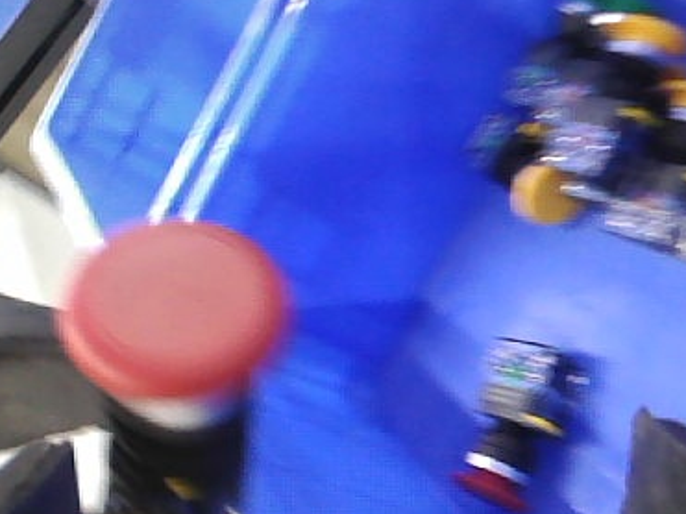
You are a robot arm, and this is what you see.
To grasp the red button at (174, 315), the gripper must open about 3.8 centimetres.
The scene depth at the blue crate at (293, 95) is 48.5 centimetres.
